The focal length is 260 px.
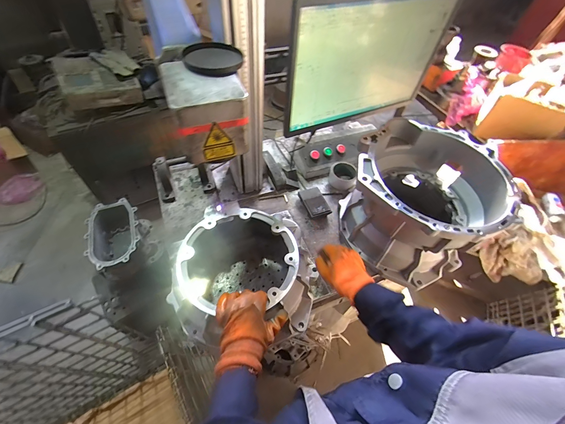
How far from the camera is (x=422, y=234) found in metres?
0.51

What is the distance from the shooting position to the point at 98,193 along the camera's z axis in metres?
1.49

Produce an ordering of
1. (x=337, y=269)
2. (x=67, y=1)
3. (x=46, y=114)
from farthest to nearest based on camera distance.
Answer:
(x=67, y=1), (x=46, y=114), (x=337, y=269)

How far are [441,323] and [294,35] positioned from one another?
1.825 ft

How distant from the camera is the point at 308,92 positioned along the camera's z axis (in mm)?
606

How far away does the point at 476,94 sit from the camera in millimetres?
1996

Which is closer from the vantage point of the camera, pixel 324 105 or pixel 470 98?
pixel 324 105

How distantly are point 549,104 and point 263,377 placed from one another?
7.884 ft

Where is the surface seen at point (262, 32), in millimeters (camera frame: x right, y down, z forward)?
(-37, -327, 482)

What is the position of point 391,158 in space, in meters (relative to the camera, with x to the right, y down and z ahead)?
(0.302, -0.147, 0.734)

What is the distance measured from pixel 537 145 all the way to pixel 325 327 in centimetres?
153.4

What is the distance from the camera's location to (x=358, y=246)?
71.5 centimetres

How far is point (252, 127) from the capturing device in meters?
0.64

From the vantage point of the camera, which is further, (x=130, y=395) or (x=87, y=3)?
(x=87, y=3)

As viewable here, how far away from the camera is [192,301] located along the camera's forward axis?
49.9 cm

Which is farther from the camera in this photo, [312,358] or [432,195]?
[312,358]

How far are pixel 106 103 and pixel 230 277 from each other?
113.1 cm

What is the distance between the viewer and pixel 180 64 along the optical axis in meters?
0.38

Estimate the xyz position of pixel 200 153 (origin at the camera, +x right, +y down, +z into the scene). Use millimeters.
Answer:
(-120, -86, 387)

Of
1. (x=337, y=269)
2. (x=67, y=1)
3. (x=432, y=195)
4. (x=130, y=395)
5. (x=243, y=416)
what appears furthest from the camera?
(x=67, y=1)

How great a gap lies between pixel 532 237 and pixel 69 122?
2.13 metres

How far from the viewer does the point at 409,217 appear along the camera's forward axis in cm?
50.0

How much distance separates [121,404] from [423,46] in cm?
153.1
